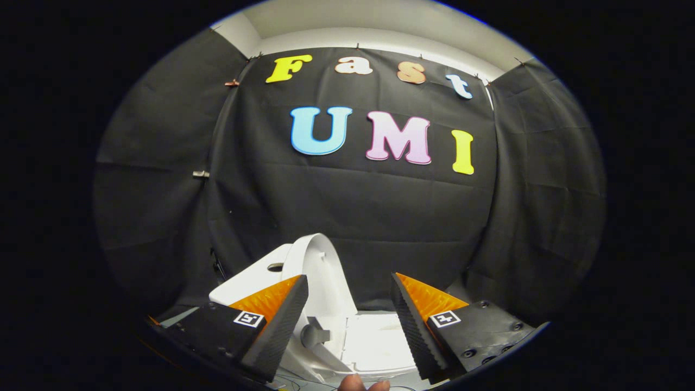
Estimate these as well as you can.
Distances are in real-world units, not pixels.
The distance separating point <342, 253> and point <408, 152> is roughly 68.8 cm.
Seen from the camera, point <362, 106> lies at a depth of 84.3 cm.
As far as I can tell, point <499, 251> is 83.0 cm from the camera.
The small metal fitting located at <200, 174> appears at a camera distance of 68.0 cm.
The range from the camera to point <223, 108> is 71.7 cm.
